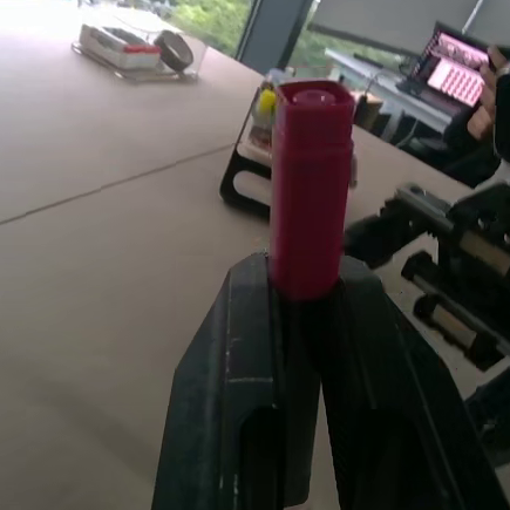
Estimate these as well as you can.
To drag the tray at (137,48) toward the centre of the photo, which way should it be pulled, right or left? right
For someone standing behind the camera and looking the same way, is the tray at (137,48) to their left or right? left
